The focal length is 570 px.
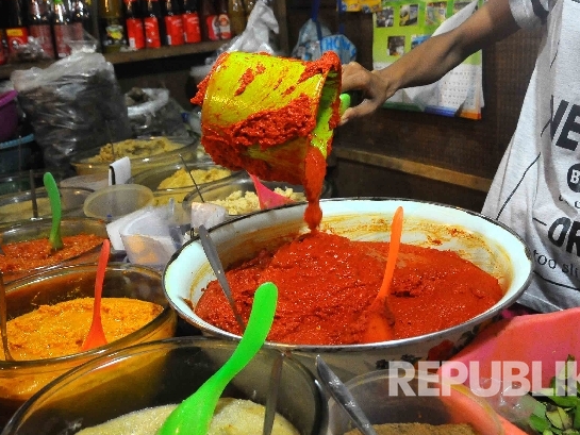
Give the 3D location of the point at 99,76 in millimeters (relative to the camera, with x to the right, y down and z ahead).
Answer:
(-841, -627, 2588)

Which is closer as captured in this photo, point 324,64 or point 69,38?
point 324,64

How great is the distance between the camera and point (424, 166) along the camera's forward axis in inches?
107

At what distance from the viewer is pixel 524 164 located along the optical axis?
1.51 m

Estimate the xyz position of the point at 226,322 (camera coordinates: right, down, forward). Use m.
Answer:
(-0.12, 0.19, 1.05)

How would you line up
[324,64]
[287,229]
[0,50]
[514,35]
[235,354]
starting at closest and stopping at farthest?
[235,354] → [324,64] → [287,229] → [514,35] → [0,50]

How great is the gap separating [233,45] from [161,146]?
0.81 metres

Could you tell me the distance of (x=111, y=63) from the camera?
2835 mm

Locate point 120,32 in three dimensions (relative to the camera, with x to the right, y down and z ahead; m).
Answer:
(-0.85, -0.93, 2.93)

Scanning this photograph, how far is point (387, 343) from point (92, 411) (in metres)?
0.46

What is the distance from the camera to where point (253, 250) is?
1.41 meters

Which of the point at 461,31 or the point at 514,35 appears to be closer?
the point at 461,31

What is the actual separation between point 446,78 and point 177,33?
1.46m

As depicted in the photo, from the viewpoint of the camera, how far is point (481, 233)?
123 cm

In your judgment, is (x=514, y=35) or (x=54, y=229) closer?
(x=54, y=229)

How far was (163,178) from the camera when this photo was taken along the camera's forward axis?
89.3 inches

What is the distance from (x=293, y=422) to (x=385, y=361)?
0.55ft

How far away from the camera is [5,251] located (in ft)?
5.63

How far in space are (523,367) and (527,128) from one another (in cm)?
82

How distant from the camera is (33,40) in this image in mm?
2690

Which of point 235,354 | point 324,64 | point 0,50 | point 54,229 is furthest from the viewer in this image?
point 0,50

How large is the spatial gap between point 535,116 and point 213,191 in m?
1.06

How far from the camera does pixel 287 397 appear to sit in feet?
2.61
